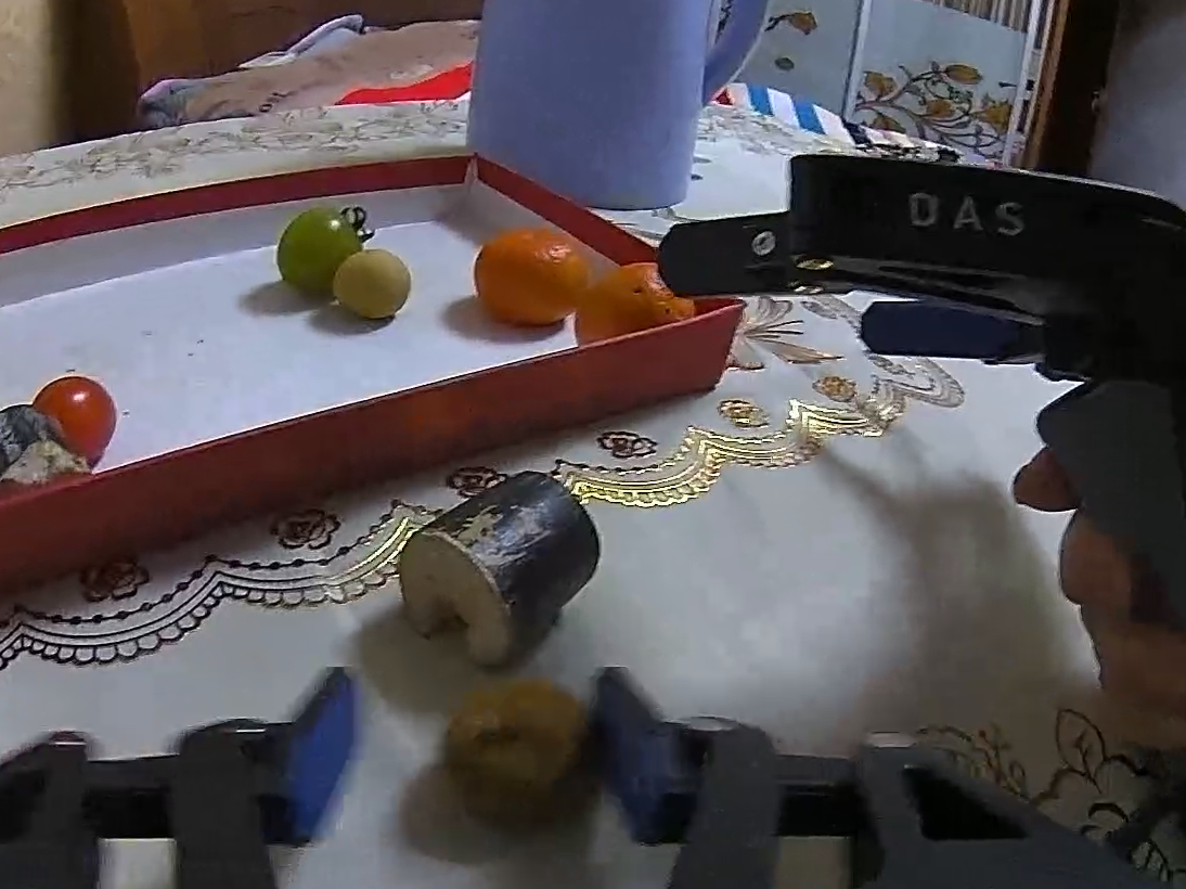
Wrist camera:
Input: If a printer prints this photo starting from its top edge, which of the small green fruit located at 371,282 or the tall blue jug gets printed first?
Output: the tall blue jug
Input: Which side of the red-rimmed tray located at 256,400 do I nudge, left or right, so it ends up farther from the middle of the image?
Output: right
Input: To touch the tall blue jug and then the small green fruit located at 371,282, should the gripper travel to the left or right?
Output: left
Input: Seen by the camera, which item is not farther right, the small green fruit located at 371,282 or the tall blue jug?
Output: the small green fruit
Input: Compared with the small green fruit located at 371,282, does the tall blue jug have more room between it and the photo's bottom edge?
Output: yes
